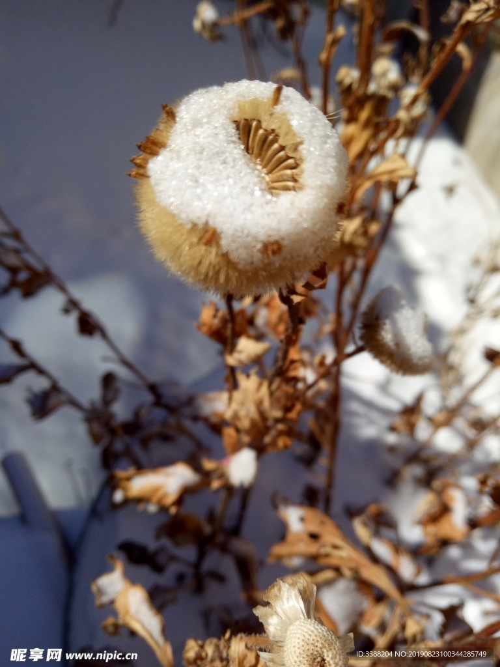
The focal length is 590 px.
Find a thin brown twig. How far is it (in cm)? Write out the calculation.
Position in the image: (452, 95)
Endpoints: (415, 166), (488, 27)
Span in the image = sqrt((488 - 415)**2 + (166 - 27)**2) = 157 px
Physical span ~ 2.6 cm
Distance = focal length * physical span / span in the image = 590 * 2.6 / 157 = 9.8 cm
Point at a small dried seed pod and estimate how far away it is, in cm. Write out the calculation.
Position in the image: (241, 189)
Endpoints: (191, 283), (293, 90)
Span in the image = sqrt((293 - 191)**2 + (283 - 90)**2) = 218 px
Physical span ~ 2.0 cm
Distance = focal length * physical span / span in the image = 590 * 2.0 / 218 = 5.4 cm
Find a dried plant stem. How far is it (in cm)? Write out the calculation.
Position in the image: (333, 436)
Endpoints: (327, 513), (339, 363)
Span in the image = sqrt((339 - 327)**2 + (513 - 363)**2) = 150 px
Physical span ~ 2.8 cm
Distance = focal length * physical span / span in the image = 590 * 2.8 / 150 = 11.0 cm
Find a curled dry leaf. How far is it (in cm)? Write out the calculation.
Position in the image: (329, 550)
Endpoints: (278, 515), (409, 612)
Span in the image = sqrt((409 - 278)**2 + (612 - 515)**2) = 163 px
Physical span ~ 2.7 cm
Distance = focal length * physical span / span in the image = 590 * 2.7 / 163 = 9.8 cm
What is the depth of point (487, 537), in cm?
12.9
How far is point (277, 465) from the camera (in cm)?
13.5
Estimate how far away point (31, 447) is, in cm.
14.8
